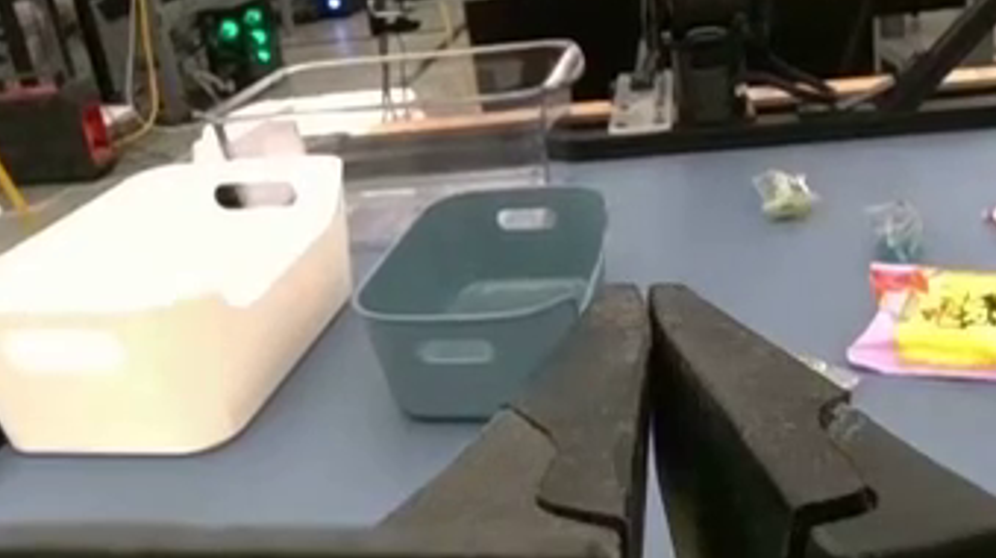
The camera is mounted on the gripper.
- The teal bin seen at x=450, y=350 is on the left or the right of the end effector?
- Hmm, left.
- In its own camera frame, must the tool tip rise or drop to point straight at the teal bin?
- I'd say down.
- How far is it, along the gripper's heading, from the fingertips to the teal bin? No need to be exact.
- That'd be 10 inches.
